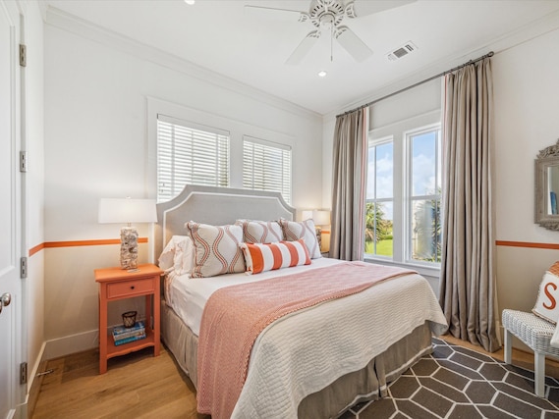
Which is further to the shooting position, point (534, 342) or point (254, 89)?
point (254, 89)

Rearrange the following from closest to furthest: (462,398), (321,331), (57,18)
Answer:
1. (321,331)
2. (462,398)
3. (57,18)

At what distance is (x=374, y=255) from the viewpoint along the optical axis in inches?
144

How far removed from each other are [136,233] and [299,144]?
266 cm

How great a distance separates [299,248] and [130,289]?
1.51 m

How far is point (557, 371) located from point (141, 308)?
357 centimetres

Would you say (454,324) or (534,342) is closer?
(534,342)

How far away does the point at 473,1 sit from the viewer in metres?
2.01

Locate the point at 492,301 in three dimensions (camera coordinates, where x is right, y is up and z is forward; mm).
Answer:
(2004, -869, 2376)

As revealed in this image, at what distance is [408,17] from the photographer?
2.17m

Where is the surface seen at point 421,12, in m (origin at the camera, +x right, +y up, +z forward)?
(1.19, 1.65, 2.12)

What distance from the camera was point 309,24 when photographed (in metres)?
2.26

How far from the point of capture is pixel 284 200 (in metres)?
3.76

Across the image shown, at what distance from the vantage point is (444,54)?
2.70 metres

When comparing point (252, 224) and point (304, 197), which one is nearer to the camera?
point (252, 224)

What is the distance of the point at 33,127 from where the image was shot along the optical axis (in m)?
1.73

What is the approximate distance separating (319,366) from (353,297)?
487mm

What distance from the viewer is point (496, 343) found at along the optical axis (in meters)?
2.32

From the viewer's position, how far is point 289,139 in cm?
389

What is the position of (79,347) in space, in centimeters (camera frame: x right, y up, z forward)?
(-177, -123, 228)

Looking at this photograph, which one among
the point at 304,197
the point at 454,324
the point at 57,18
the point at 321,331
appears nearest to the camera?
the point at 321,331

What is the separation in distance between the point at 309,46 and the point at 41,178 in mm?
2402

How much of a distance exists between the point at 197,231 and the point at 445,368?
231cm
